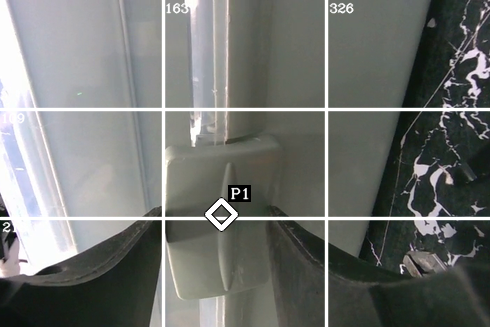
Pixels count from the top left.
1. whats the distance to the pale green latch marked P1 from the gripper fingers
Roughly 1.2 centimeters.
